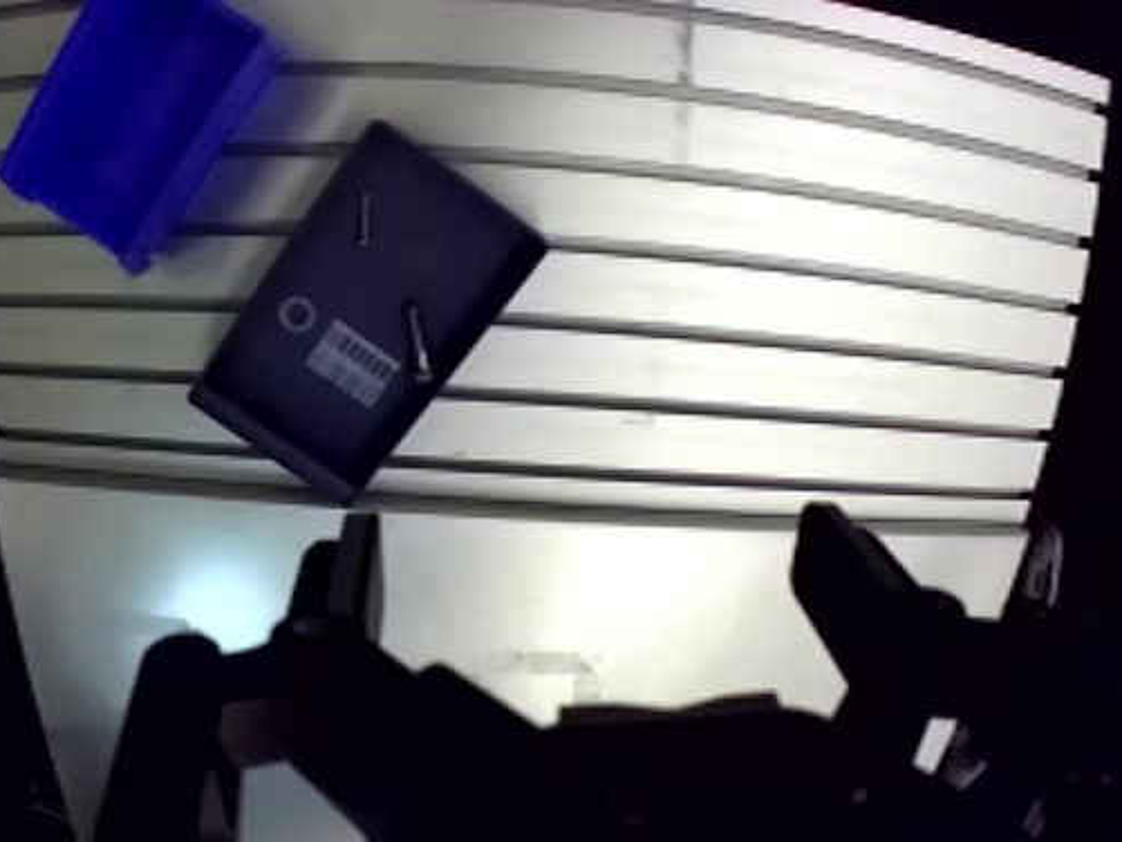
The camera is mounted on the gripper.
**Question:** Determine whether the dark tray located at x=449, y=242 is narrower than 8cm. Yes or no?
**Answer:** no

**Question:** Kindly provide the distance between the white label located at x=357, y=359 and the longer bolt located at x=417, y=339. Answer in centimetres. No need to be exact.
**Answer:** 4

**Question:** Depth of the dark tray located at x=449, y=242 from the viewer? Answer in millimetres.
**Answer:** 508

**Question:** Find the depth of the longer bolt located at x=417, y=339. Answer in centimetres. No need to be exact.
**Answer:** 52

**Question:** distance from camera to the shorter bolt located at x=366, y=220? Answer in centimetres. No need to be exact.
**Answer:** 50

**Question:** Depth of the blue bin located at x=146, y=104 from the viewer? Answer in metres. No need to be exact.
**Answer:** 0.49

